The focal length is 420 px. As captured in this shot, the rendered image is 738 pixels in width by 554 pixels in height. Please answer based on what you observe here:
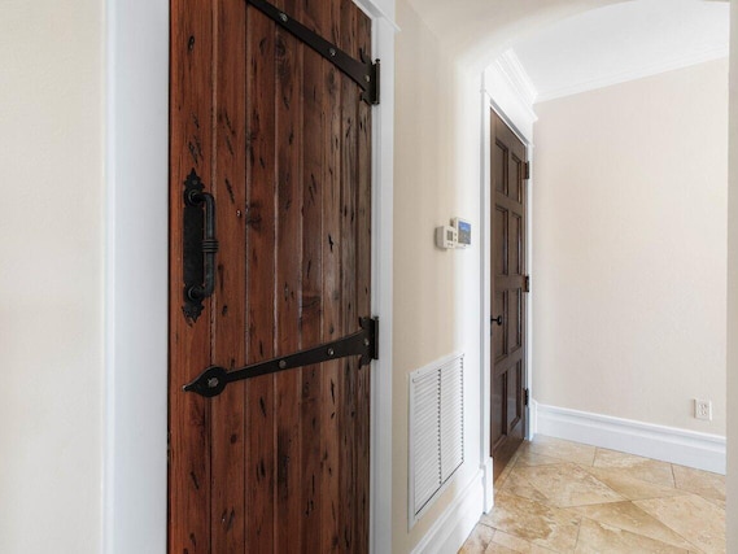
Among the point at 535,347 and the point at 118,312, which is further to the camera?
the point at 535,347

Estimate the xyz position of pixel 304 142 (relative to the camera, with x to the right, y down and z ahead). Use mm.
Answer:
(-171, -354, 1091)

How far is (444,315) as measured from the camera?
200 centimetres

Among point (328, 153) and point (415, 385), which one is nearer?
point (328, 153)

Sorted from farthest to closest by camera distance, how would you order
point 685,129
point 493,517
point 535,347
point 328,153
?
point 535,347, point 685,129, point 493,517, point 328,153

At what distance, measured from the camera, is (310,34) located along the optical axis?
1105 mm

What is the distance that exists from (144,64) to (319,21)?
0.60 metres

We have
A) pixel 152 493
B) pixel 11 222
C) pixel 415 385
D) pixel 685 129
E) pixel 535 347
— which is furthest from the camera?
pixel 535 347

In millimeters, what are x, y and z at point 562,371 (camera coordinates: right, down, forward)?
(1513, 744, 3353)

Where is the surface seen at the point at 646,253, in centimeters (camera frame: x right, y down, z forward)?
(194, -16, 302)

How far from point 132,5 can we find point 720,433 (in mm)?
3687

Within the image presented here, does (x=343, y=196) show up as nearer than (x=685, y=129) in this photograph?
Yes

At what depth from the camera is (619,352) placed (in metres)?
3.13

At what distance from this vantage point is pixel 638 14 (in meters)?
2.35

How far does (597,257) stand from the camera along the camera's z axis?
10.5 feet

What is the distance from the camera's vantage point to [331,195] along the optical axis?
122cm

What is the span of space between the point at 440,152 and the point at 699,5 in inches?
66.5

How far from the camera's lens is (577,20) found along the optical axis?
7.76 ft

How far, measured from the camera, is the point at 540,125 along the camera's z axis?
3.40 m

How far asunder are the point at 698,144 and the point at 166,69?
3303 millimetres

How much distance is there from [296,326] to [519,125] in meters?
2.70

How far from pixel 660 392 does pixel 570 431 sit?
2.27 feet

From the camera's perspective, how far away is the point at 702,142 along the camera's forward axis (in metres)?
2.82
